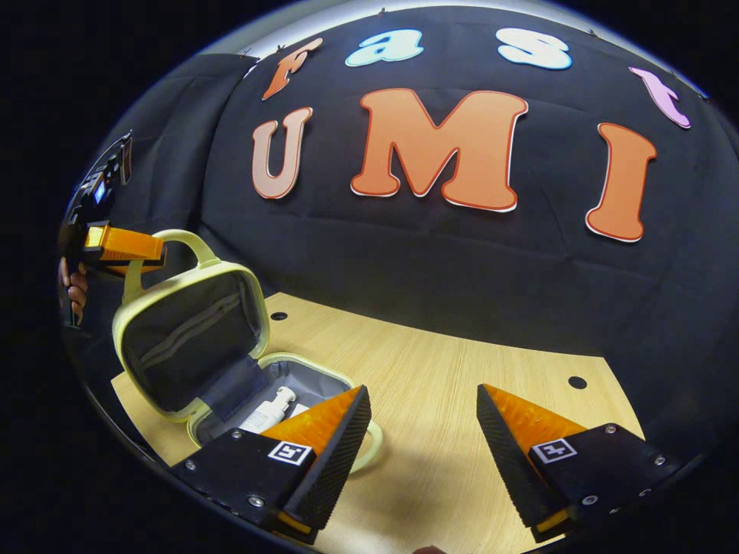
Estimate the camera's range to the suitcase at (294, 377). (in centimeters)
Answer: About 43.8 centimeters.
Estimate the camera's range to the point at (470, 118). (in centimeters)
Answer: About 36.4 centimeters.
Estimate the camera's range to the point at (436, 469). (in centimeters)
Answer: About 25.0 centimeters.
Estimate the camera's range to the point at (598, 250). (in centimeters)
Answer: About 34.0 centimeters.
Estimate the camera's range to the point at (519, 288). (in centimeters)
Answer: About 46.5 centimeters.
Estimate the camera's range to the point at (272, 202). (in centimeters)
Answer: About 65.2 centimeters.
